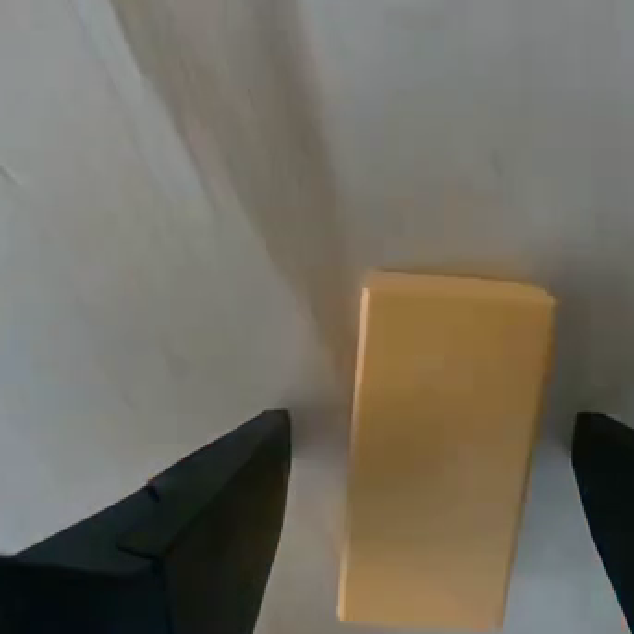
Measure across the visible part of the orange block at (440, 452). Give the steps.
True size ≈ 2.7 cm
Endpoints: (352, 446), (529, 459)
Size in the image = √((529 − 352)² + (459 − 446)²) = 177 px
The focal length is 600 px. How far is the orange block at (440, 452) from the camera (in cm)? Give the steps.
Distance from the camera = focal length × true size ÷ size in the image = 600 × 2.7 ÷ 177 = 9.2 cm
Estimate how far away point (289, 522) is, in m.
0.11
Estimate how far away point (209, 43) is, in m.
0.09
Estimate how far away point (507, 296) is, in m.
0.09
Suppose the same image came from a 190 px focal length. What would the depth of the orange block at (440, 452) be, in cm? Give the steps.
Distance from the camera = focal length × true size ÷ size in the image = 190 × 2.7 ÷ 177 = 2.9 cm
